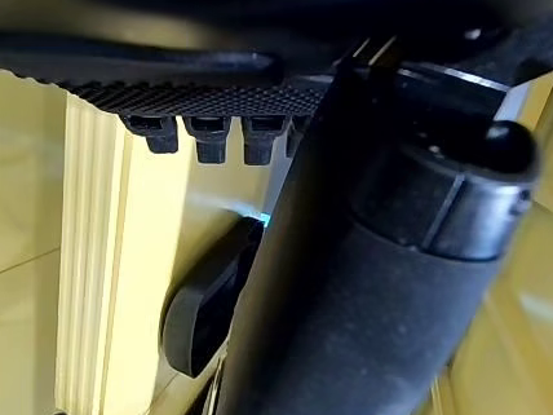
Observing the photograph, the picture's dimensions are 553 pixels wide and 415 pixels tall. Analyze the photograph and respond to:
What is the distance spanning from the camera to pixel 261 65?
2.64 inches

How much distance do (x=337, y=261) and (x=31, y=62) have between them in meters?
0.067

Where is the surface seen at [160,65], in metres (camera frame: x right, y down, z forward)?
(-0.020, -0.025, 0.065)

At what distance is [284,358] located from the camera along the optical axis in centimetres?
8.8

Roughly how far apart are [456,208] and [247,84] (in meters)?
0.042

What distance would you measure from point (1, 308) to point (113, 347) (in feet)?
1.605

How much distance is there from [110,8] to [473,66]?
56 millimetres

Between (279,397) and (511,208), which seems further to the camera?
(279,397)

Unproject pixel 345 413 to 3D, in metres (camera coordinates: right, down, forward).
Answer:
(0.015, 0.045, 0.090)

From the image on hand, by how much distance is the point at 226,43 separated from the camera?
0.206 feet

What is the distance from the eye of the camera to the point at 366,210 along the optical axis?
70 millimetres

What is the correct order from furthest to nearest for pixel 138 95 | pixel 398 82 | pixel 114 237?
pixel 114 237, pixel 138 95, pixel 398 82

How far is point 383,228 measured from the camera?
0.071 meters

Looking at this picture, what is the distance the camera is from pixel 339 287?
78 mm

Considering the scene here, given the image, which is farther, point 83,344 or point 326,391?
point 83,344

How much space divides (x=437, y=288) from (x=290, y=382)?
3.8 cm

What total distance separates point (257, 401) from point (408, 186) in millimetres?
63

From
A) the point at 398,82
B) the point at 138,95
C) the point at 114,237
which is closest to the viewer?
the point at 398,82

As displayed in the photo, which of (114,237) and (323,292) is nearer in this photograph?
(323,292)

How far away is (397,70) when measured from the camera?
64mm

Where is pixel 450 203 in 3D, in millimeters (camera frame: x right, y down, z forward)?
(28, -1, 66)

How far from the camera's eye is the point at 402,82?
64mm

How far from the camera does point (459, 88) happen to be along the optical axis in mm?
63
